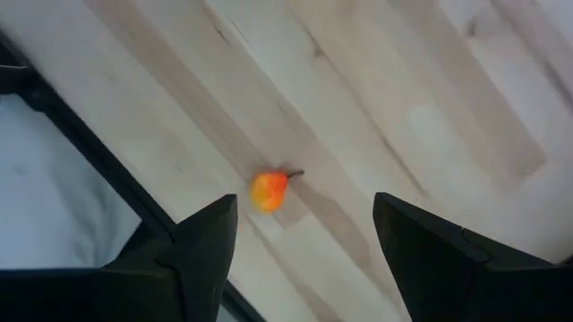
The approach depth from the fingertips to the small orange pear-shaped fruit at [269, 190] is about 10.2 centimetres.
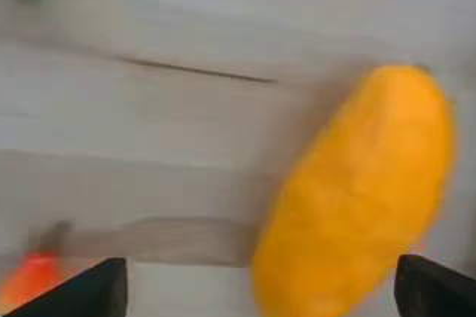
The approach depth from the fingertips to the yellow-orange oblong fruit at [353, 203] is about 6.9 centimetres.
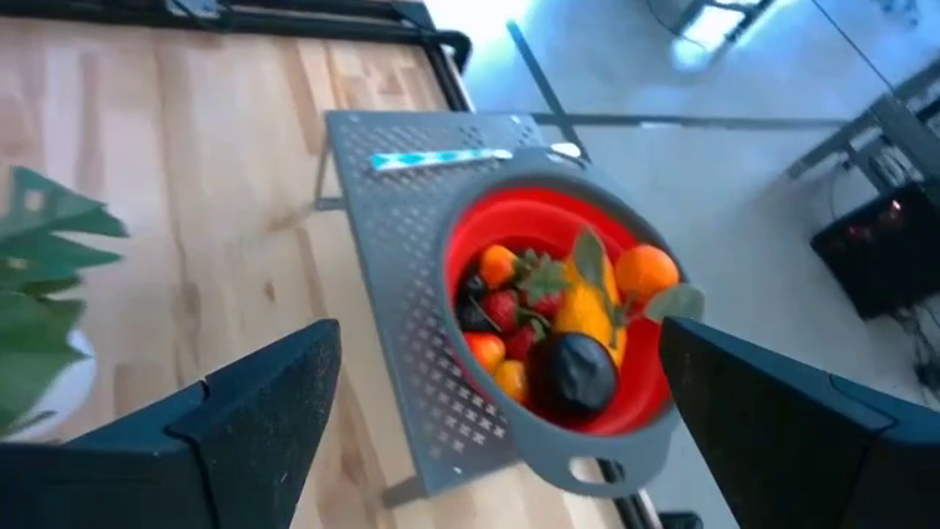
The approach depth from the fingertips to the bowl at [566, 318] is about 20.5 centimetres.
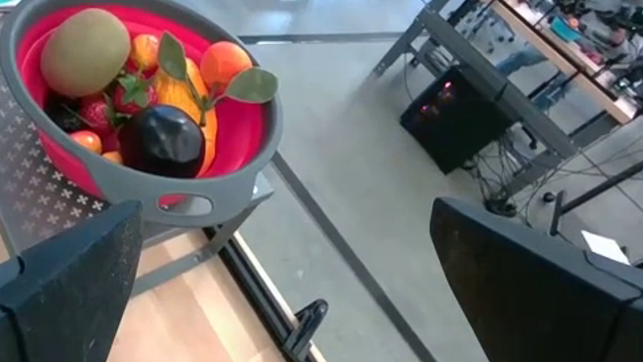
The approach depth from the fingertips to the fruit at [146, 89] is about 23.1 centimetres.
